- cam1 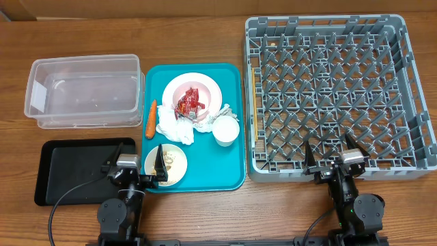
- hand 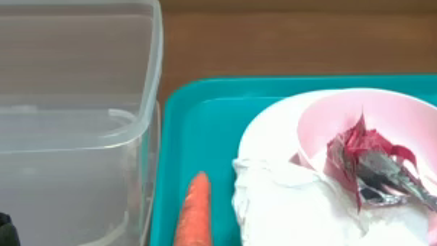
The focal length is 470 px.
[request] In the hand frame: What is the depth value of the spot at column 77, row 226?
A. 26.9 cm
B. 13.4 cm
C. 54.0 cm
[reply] A. 26.9 cm
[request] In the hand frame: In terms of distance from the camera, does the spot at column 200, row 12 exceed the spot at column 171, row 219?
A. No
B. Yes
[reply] B. Yes
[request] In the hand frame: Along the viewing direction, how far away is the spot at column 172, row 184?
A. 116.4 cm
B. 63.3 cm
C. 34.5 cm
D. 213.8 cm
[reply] C. 34.5 cm
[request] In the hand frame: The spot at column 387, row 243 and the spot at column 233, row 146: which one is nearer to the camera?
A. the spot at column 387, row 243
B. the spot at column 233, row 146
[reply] A. the spot at column 387, row 243
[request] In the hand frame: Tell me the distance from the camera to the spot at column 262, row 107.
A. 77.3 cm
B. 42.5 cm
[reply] B. 42.5 cm
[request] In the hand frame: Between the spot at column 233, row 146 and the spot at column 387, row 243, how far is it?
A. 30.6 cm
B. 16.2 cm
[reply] B. 16.2 cm
